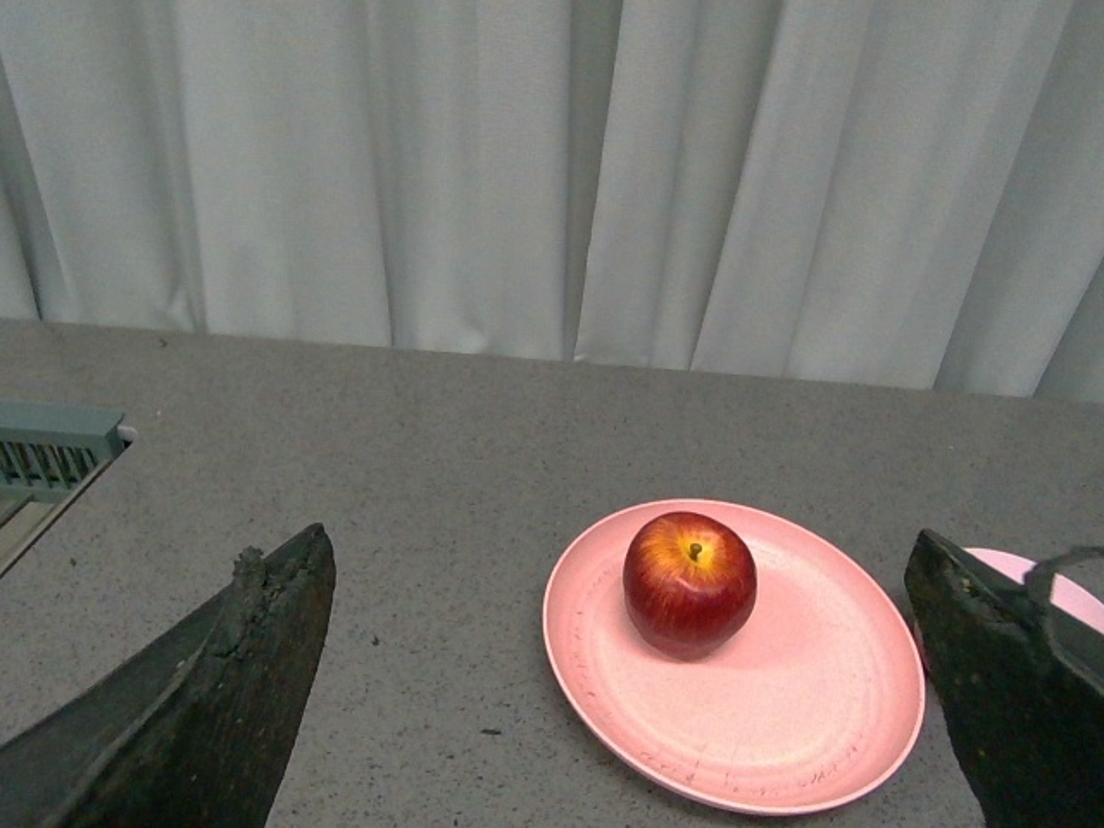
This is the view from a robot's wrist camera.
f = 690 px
Am I right that the apple is wider than 1.7 in? (yes/no)
yes

dist the plate located at [799, 716] to the apple located at [687, 577]?
4.2 in

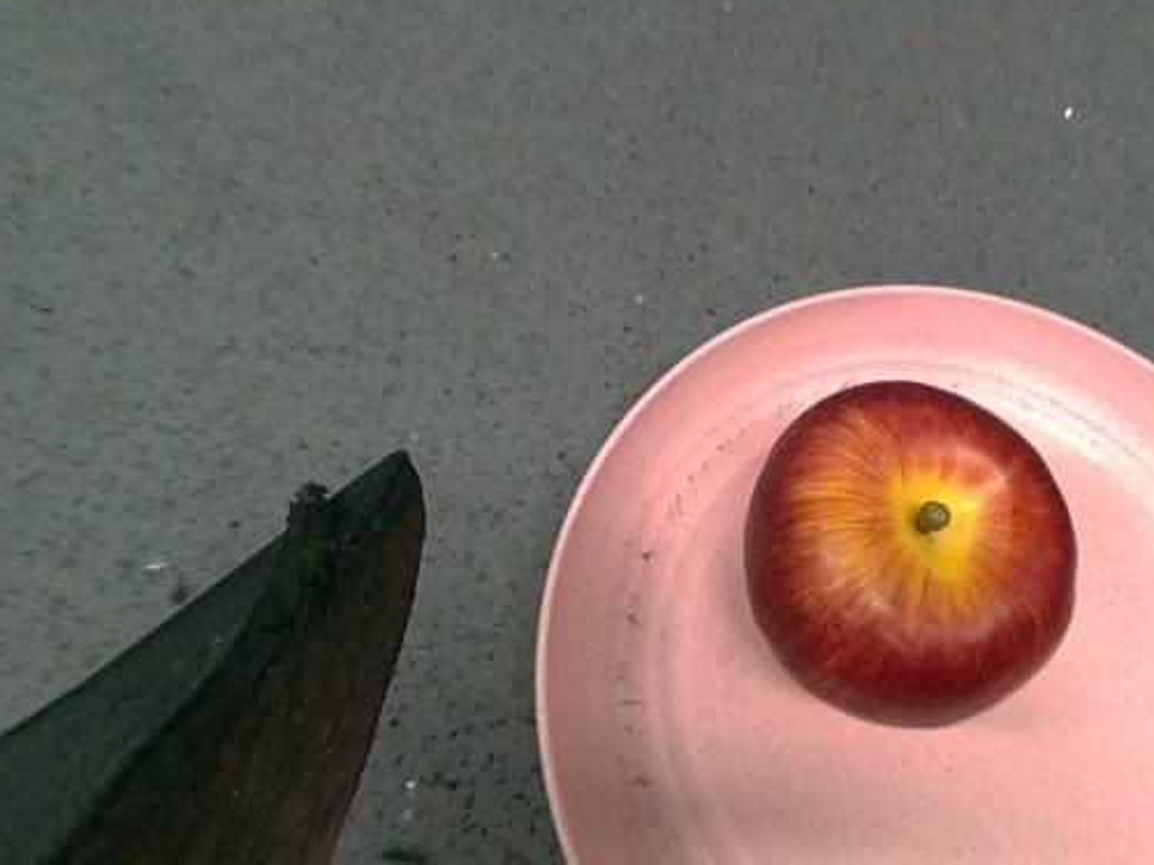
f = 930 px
dist the apple located at [909, 546] to the plate located at [687, 750]?
3.4 in

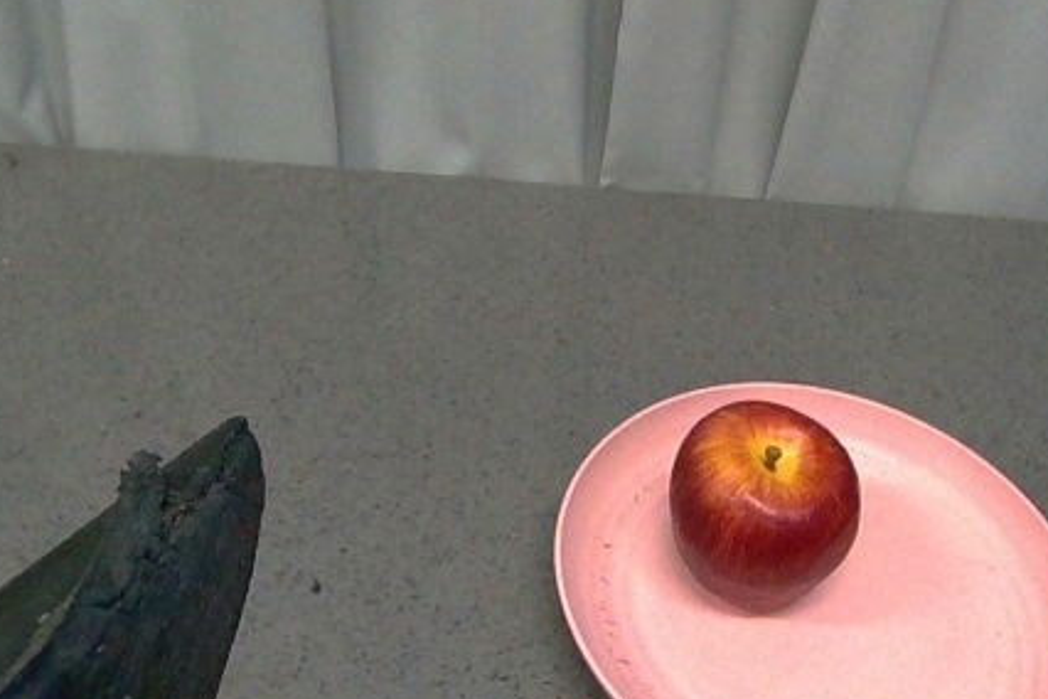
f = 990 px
dist the apple located at [766, 500] to the plate located at [921, 692]?
4.0 in

